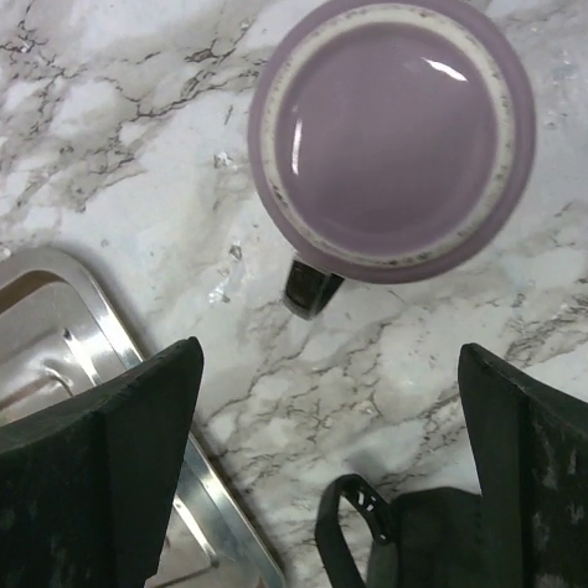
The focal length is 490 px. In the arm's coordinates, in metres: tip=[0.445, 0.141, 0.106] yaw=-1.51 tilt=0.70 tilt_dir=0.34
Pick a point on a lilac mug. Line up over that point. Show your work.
Lilac mug: at (393, 113)
Going straight down, the gripper lands at: (376, 297)
Offset right in the picture ~ 0.020 m
Offset up in the picture ~ 0.070 m
Picture right, in the arm's axes = (cos(yaw), sin(yaw)) = (cos(-1.51), sin(-1.51)) = (0.061, -0.998)
Picture up, in the arm's axes = (-sin(yaw), cos(yaw)) = (0.998, 0.061)
Move = offset right * picture right + offset up * picture up = 0.020 * (0.061, -0.998) + 0.070 * (0.998, 0.061) = (0.071, -0.016) m
Target = tip + move = (0.445, 0.141) + (0.071, -0.016) = (0.516, 0.125) m
Distance to move = sqrt(0.071**2 + (-0.016)**2) = 0.073 m
Lined up already (within 0.02 m)? 0.073 >= 0.02, so no
